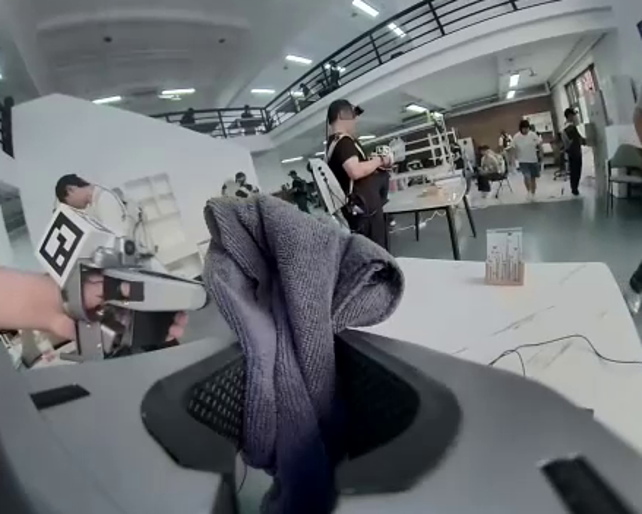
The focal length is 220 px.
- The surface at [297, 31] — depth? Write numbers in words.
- Ten feet.
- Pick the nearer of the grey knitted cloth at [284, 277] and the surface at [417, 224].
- The grey knitted cloth at [284, 277].
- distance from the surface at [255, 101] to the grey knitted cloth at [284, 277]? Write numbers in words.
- Twenty-two feet.
